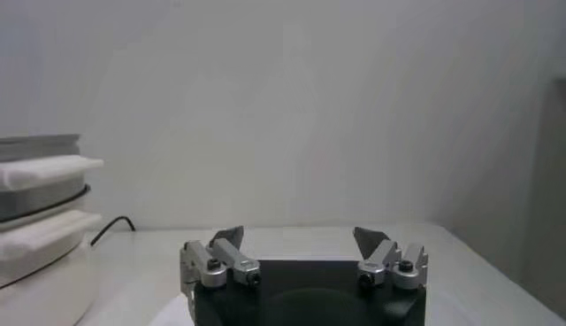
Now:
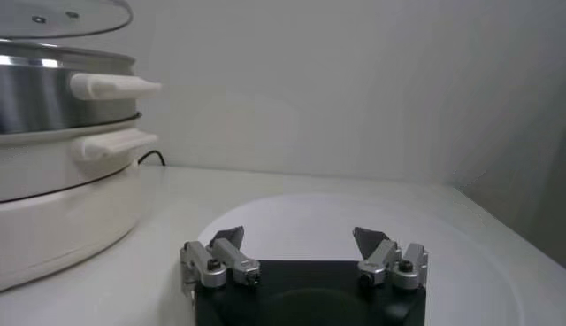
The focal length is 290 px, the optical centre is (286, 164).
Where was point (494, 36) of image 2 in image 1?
[449, 72]
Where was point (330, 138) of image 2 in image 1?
[302, 186]
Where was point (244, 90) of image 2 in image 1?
[210, 146]
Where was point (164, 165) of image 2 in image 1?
[133, 230]
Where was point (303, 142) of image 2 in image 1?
[275, 192]
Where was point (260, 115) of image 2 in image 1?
[228, 170]
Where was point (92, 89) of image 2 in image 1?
[9, 181]
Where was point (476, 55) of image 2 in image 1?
[435, 91]
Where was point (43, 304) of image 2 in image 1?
out of view
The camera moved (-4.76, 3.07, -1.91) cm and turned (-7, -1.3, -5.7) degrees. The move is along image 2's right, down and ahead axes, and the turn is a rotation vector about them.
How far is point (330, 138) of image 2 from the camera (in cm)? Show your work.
Same point in image 1: (302, 186)
Lens distortion: small
Without the rotation = (302, 186) rotated by (7, 1.3, 5.7) degrees = (308, 152)
Shift in x = 308 − 330 = -22 px
Pixels from centre = 308 − 286 = 22 px
Depth = (focal length × move right − pixels from centre × move ahead) / shift = (290 × (-4.76) − 22 × (-1.91)) / (-22) = (-1380.4 − (-42.02)) / (-22) = -1338.38 / (-22) = 60.8 cm
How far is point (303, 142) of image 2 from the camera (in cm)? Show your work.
Same point in image 1: (275, 192)
Lens distortion: small
Without the rotation = (275, 192) rotated by (7, 1.3, 5.7) degrees = (281, 156)
Shift in x = 281 − 303 = -22 px
Pixels from centre = 281 − 286 = -5 px
Depth = (focal length × move right − pixels from centre × move ahead) / shift = (290 × (-4.76) − (-5) × (-1.91)) / (-22) = (-1380.4 − 9.55) / (-22) = -1389.95 / (-22) = 63.2 cm
